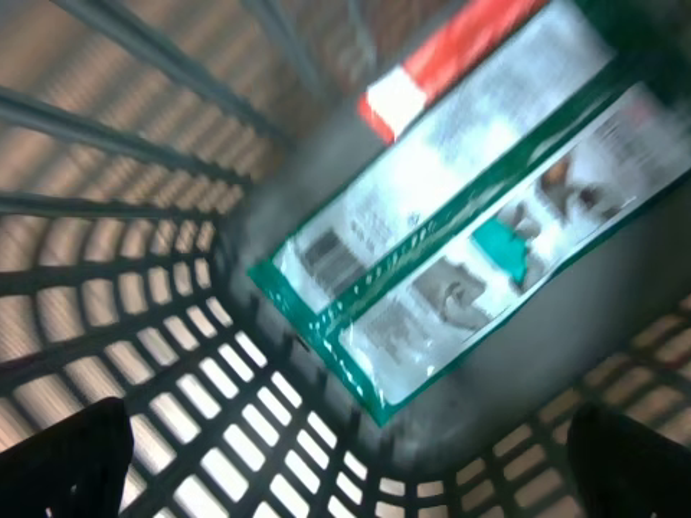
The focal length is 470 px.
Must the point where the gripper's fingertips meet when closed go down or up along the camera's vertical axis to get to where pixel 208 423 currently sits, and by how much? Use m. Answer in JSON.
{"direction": "down", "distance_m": 0.049}

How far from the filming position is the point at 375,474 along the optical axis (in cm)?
30.5

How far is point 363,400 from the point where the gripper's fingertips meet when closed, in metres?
0.228

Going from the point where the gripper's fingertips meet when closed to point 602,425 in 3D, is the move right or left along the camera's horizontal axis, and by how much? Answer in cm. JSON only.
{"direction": "right", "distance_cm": 4.7}

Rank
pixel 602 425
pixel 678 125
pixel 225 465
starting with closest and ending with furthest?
pixel 602 425
pixel 225 465
pixel 678 125

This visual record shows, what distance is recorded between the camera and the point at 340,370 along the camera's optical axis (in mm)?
315

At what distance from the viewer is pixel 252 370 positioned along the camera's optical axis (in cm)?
28.9

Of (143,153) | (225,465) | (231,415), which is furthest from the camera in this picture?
(231,415)

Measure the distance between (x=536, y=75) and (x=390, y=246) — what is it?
139 mm

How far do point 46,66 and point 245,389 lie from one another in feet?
0.646

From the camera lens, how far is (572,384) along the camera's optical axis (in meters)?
0.290

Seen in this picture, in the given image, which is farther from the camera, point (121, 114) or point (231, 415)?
point (231, 415)

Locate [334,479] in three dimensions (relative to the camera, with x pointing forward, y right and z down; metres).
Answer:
(0.276, -0.006, 0.131)

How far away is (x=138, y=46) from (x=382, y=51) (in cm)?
16.1

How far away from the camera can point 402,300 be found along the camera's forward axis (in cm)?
30.4

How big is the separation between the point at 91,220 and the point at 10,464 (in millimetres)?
149

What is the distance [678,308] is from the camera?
274mm

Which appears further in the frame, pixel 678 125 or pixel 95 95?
pixel 678 125

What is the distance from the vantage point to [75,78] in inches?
5.29

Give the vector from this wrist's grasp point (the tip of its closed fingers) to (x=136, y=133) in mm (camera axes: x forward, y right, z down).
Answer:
(78, -77, -81)

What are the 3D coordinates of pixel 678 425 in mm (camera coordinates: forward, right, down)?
(216, 156, 78)

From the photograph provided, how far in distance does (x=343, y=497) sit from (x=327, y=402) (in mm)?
64

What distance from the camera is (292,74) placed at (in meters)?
0.219

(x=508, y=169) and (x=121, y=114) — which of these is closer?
(x=121, y=114)

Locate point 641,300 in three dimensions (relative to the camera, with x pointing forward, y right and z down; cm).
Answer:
(29.2, 18.6, 2.6)

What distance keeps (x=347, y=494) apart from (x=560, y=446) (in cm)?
12.4

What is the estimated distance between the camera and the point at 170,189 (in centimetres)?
22.9
